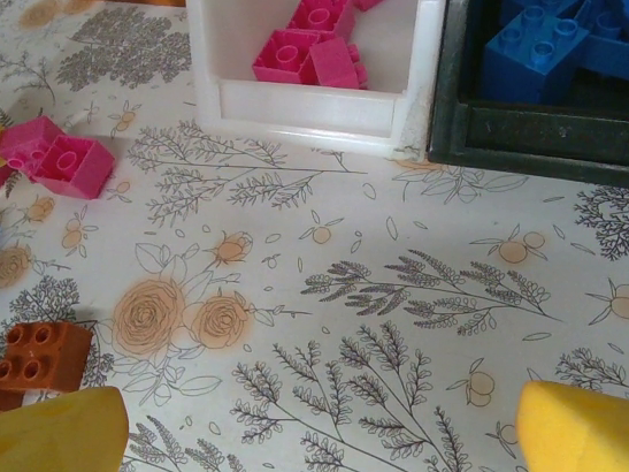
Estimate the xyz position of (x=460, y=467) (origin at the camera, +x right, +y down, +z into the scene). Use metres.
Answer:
(0.055, 0.087, 0.168)

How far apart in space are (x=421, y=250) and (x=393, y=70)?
4.58 inches

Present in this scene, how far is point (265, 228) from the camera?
0.777ft

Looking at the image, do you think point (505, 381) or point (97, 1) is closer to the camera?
point (505, 381)

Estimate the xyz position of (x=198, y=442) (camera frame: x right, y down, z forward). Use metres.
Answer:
(-0.050, 0.090, 0.194)

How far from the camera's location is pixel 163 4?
1.155 ft

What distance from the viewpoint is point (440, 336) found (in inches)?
7.52

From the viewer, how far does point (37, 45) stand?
1.217 feet

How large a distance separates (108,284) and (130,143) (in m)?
0.10

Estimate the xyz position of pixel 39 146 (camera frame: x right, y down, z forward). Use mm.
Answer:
(-165, -54, 268)

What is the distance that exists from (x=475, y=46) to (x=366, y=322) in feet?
0.43

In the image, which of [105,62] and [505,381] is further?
[105,62]

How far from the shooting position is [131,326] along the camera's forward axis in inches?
9.00

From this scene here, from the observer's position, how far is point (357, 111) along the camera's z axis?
0.20 m

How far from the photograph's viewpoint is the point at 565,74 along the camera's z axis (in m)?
0.20

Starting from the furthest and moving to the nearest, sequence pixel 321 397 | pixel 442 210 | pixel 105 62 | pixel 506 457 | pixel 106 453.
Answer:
pixel 105 62 > pixel 442 210 > pixel 321 397 > pixel 506 457 > pixel 106 453

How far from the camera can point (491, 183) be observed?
0.715 feet

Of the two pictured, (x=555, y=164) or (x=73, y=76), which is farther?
(x=73, y=76)

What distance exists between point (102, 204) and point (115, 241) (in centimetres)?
3.1

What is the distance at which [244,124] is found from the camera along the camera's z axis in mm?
230

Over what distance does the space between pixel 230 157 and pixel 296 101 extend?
66mm

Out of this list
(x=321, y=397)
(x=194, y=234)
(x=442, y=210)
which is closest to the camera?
(x=321, y=397)

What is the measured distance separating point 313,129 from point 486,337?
4.81 inches
